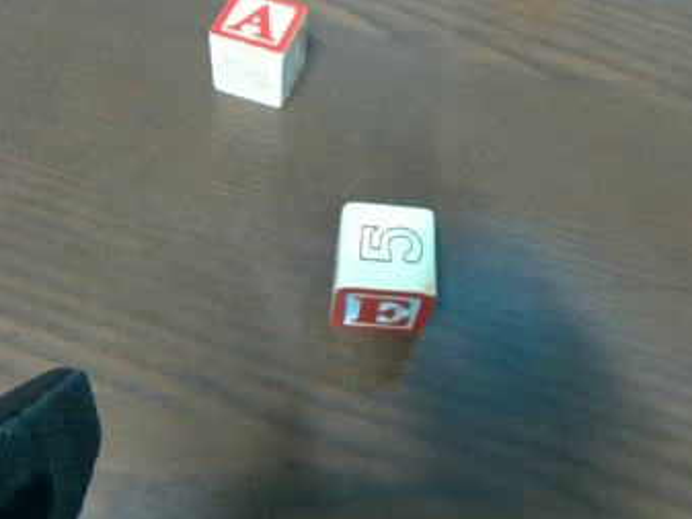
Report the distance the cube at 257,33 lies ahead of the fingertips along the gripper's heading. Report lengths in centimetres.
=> Approximately 17.7 cm
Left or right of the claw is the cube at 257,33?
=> Left
